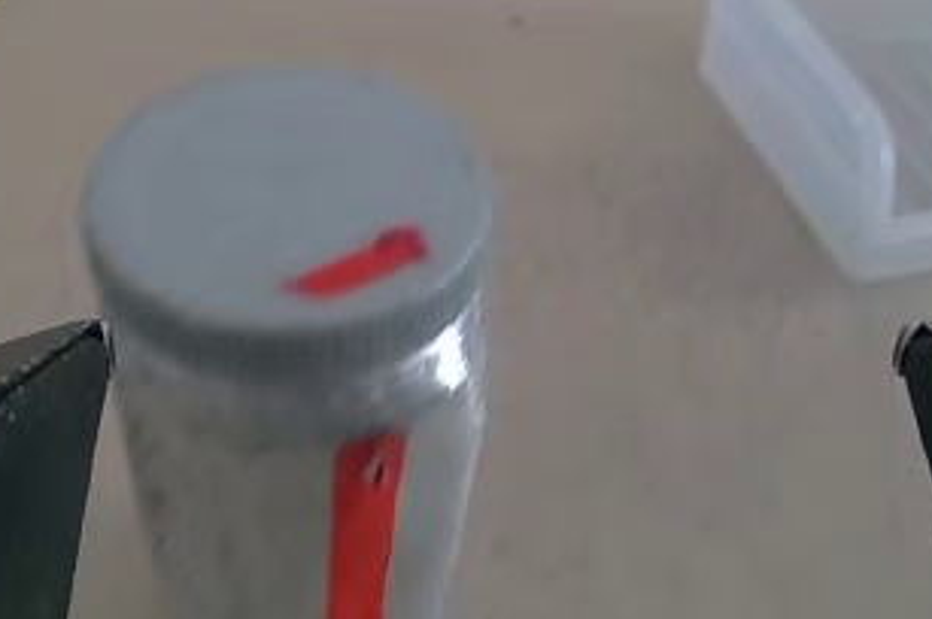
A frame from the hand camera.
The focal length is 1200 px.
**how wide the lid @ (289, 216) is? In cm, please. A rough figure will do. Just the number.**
5

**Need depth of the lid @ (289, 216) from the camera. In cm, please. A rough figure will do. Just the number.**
13

